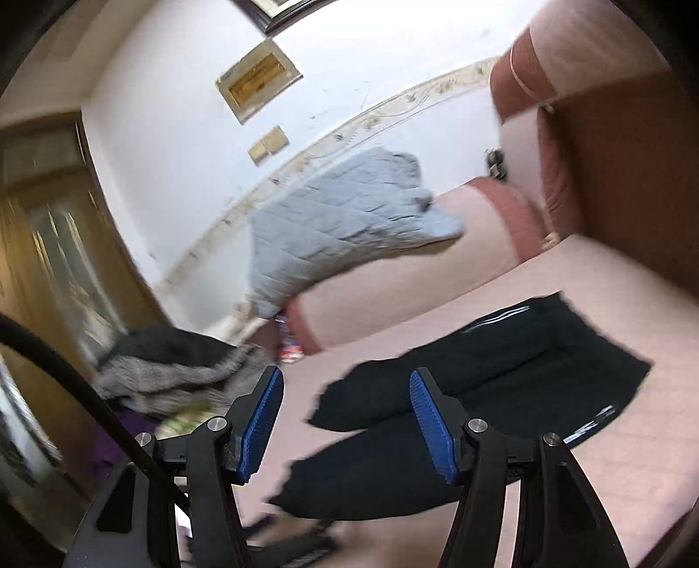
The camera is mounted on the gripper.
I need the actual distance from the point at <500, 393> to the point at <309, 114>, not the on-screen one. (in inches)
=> 41.9 inches
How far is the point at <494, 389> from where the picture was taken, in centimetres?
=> 33.7 centimetres
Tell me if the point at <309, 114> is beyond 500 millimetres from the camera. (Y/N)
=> Y
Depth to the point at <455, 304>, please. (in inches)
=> 25.5 inches
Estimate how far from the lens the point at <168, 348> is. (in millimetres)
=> 629 millimetres
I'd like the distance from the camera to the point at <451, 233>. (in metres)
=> 0.645 metres
